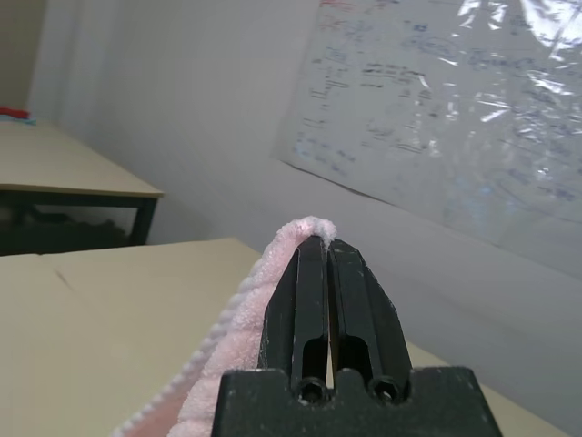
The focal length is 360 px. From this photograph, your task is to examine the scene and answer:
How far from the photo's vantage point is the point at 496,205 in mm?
1133

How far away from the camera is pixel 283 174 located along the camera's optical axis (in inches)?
61.36

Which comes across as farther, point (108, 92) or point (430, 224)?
point (108, 92)

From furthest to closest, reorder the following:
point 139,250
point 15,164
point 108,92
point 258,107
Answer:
point 108,92, point 258,107, point 15,164, point 139,250

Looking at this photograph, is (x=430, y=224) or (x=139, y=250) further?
(x=430, y=224)

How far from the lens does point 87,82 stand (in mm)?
2282

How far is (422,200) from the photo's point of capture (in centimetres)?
125.1

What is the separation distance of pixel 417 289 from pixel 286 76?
1010mm

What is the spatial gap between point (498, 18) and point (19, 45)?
7.771ft

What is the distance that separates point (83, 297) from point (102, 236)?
1.541 meters

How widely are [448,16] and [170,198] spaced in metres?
1.513

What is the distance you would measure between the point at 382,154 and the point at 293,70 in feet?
1.763

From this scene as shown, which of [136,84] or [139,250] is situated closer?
[139,250]

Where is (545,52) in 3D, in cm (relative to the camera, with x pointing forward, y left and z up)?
(105.4, -77.2, 49.6)

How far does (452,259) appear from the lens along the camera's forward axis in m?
1.211

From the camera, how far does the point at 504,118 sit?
1.111m

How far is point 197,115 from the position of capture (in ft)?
5.938

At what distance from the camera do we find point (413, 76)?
1.247 metres

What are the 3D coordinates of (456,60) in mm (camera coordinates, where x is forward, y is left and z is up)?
(1173, -567, 524)

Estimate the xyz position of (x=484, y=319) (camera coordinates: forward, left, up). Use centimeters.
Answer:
(116.9, -65.3, -32.8)

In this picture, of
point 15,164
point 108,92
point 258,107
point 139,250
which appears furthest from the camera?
point 108,92

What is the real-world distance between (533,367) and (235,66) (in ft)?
5.382

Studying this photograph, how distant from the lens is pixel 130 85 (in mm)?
2069
